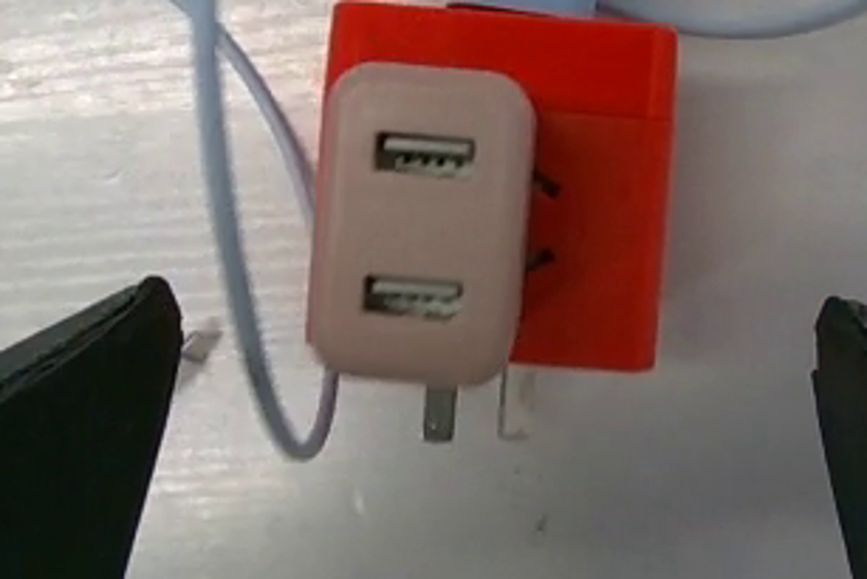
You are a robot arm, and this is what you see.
- Sweeping the red plastic socket cube at (600, 210) closer to the beige two-port charger at (416, 210): fingers go on which side of the red plastic socket cube at (600, 210), right or left, in the camera view?
- Right
- If you sort the beige two-port charger at (416, 210) and the red plastic socket cube at (600, 210) by negative x ascending, which is at index 0, the beige two-port charger at (416, 210) or the red plastic socket cube at (600, 210)?
- The red plastic socket cube
